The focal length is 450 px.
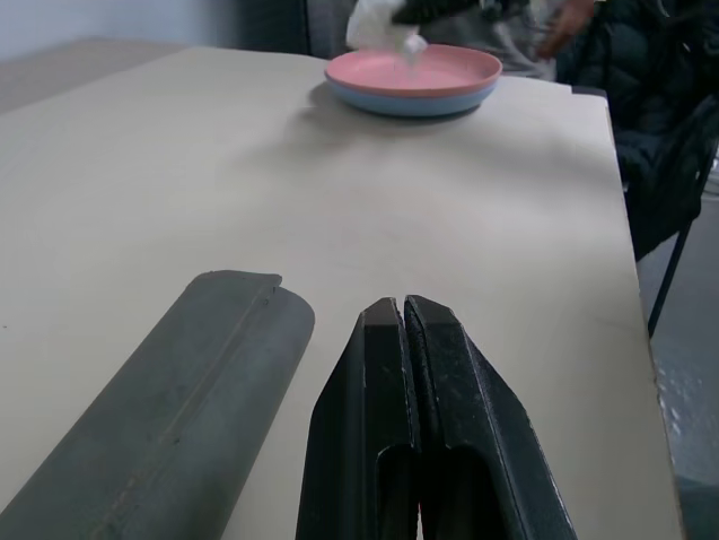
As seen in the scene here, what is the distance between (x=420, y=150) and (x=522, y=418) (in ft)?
1.107

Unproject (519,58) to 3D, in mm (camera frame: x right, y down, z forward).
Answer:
(280, -371, 774)

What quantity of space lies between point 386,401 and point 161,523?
91 mm

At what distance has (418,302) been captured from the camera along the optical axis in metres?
0.086

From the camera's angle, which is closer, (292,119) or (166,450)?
(166,450)

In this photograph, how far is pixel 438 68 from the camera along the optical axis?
0.529 m

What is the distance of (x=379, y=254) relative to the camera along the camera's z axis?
265 millimetres

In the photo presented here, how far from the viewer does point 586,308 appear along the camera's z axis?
0.234 meters

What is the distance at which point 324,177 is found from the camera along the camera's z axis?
1.111 feet

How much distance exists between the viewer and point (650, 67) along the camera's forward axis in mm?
851

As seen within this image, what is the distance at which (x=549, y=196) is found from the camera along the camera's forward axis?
0.324m

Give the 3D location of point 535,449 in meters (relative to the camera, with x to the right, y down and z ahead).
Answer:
(0.024, 0.025, 0.060)

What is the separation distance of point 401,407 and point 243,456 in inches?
4.23

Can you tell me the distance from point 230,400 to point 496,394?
106 millimetres

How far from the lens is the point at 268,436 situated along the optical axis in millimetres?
173

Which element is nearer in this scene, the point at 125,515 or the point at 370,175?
the point at 125,515

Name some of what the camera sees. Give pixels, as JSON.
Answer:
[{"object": "light blue plate", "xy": [418, 104]}]

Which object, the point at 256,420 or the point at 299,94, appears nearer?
the point at 256,420
